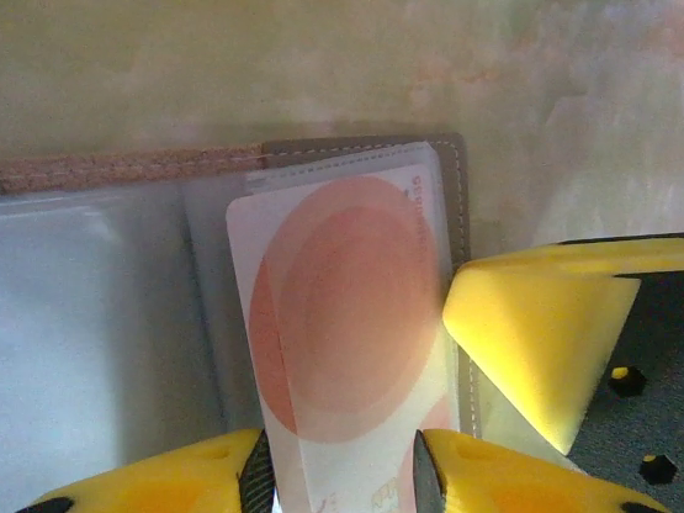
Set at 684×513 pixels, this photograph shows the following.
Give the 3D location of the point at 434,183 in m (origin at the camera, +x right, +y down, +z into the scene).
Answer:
(0.023, -0.018, 0.123)

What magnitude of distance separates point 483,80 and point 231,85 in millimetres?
75

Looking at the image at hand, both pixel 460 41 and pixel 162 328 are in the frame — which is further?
pixel 460 41

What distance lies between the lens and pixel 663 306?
0.276 feet

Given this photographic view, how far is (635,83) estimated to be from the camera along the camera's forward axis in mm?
184

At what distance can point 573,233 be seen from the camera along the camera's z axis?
0.17 metres

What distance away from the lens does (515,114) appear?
0.475 ft

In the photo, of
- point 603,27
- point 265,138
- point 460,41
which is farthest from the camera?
point 603,27

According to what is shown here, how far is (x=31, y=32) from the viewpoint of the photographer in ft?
0.25

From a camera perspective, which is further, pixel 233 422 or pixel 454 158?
pixel 454 158

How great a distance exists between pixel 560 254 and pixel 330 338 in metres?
0.06

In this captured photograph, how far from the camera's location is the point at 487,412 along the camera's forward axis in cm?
14.8

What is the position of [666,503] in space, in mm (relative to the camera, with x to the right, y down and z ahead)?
(60, 46, 88)

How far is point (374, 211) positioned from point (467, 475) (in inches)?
2.26

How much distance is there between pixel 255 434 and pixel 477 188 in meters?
0.09

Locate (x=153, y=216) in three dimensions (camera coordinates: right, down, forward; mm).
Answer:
(-34, -7, 87)

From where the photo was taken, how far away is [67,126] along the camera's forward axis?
79mm

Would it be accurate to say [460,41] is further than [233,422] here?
Yes

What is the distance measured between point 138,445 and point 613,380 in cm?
8.9

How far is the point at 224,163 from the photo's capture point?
94mm

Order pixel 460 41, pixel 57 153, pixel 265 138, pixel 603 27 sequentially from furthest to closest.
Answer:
pixel 603 27
pixel 460 41
pixel 265 138
pixel 57 153

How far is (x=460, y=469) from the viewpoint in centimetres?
7.2

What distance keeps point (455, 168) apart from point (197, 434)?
9.1cm
